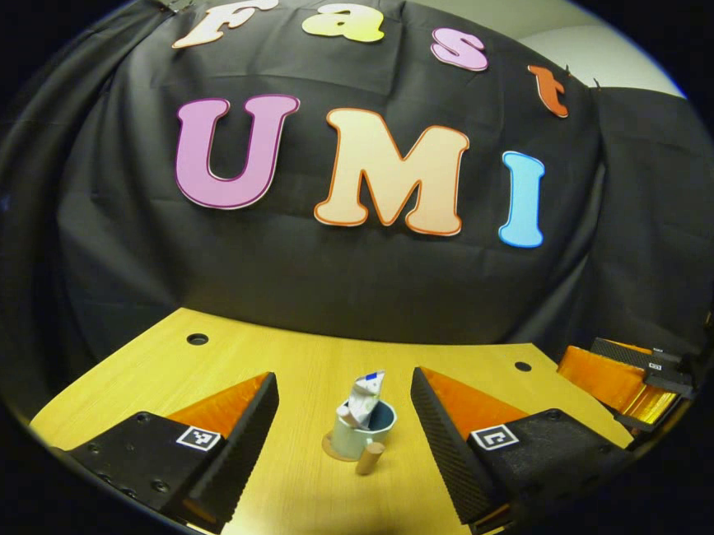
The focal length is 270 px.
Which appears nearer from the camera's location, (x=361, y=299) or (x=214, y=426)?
(x=214, y=426)

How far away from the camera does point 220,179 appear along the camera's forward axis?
1.633 ft

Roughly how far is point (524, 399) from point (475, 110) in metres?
0.809

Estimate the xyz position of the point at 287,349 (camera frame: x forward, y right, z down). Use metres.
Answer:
(0.582, -0.164, 0.222)

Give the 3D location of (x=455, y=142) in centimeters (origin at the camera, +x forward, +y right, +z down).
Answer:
(53.0, 23.6, -33.3)

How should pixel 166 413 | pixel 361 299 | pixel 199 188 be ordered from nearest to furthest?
pixel 166 413 < pixel 199 188 < pixel 361 299

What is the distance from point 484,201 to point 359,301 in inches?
16.84

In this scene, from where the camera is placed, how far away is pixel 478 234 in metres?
0.609

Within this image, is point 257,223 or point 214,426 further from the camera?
point 257,223

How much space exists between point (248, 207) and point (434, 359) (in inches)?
24.51

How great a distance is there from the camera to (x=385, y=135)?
20.15 inches

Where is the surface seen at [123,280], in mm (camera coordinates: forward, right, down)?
(522, -650, 47)

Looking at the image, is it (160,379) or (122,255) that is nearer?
(160,379)

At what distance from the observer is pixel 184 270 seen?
1.931 ft

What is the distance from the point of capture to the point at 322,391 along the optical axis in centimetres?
46.0

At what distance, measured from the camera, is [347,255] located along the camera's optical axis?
0.604m

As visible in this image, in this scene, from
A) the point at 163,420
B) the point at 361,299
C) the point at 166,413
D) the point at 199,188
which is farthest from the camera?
the point at 361,299

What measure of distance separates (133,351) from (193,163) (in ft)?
1.653

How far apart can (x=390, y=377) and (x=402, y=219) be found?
40.5cm

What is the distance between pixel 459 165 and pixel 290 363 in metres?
0.649

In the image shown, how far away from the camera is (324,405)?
0.421m

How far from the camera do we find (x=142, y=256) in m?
0.538

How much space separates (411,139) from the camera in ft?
1.722
